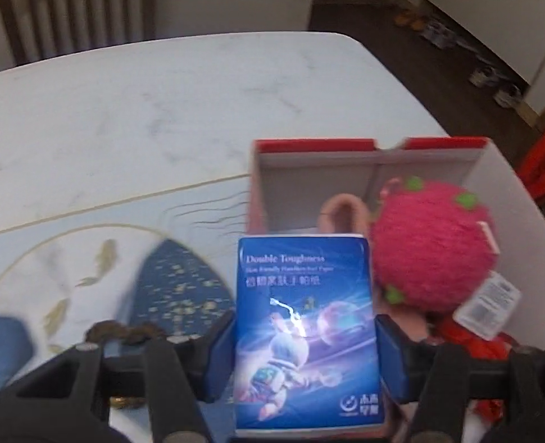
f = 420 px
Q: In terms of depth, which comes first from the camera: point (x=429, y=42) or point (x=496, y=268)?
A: point (x=496, y=268)
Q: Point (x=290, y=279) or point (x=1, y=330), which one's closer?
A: point (x=290, y=279)
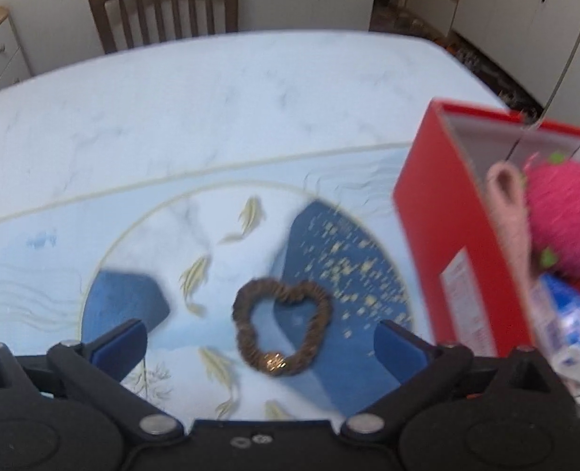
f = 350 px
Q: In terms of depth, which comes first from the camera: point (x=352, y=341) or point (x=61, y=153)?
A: point (x=352, y=341)
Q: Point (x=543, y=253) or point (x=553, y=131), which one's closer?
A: point (x=543, y=253)
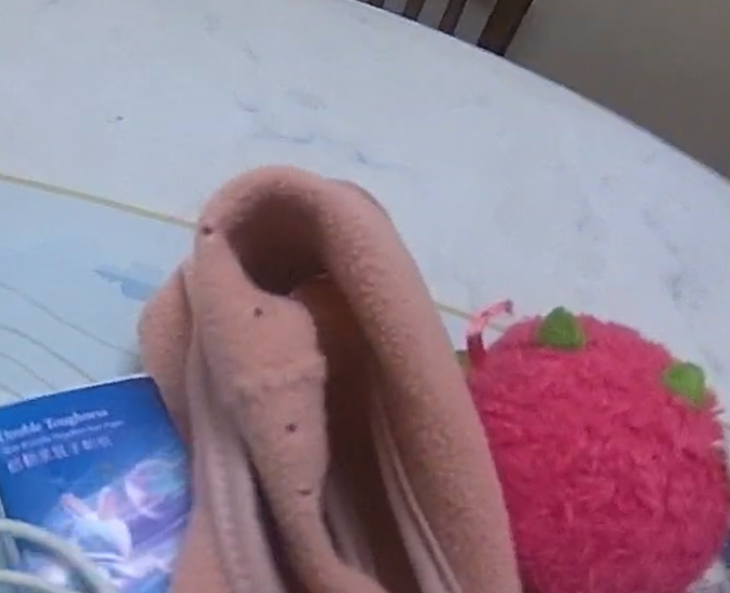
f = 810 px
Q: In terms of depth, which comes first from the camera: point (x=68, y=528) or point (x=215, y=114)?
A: point (x=68, y=528)
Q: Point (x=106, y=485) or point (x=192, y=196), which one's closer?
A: point (x=106, y=485)
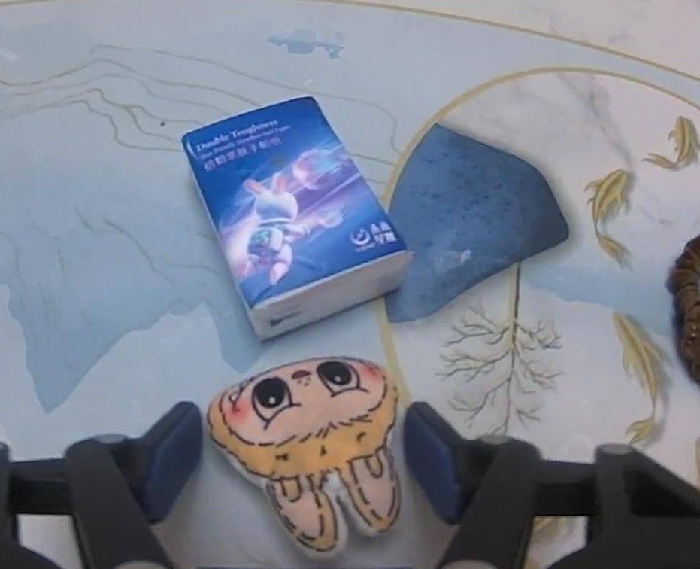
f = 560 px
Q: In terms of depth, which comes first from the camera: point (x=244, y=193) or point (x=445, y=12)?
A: point (x=244, y=193)
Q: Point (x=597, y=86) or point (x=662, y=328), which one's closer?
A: point (x=662, y=328)
